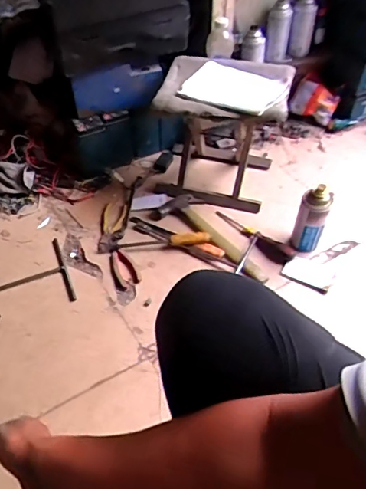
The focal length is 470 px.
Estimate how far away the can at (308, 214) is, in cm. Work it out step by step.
Edges: (322, 184), (299, 252)
True size ≈ 16.2 cm
Size in pixels = √((322 - 299)² + (252 - 184)²) = 72 px
Distance from the camera = focal length × true size / size in pixels = 470 × 16.2 / 72 = 105.8 cm
